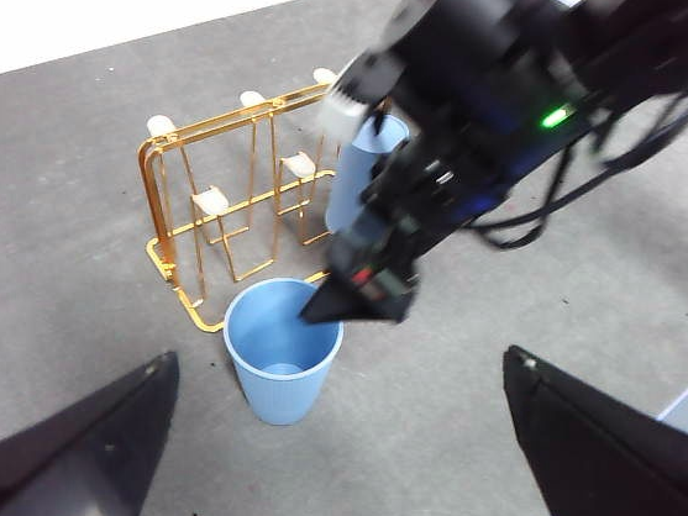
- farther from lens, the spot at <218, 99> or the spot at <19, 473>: the spot at <218, 99>
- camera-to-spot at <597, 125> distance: 0.265 m
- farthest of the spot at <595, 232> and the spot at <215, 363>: the spot at <595, 232>
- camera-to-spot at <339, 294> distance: 0.368 m
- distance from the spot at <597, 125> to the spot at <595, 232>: 0.399 m
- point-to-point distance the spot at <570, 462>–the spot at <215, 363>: 0.419 m
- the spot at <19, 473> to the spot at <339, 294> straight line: 0.292 m
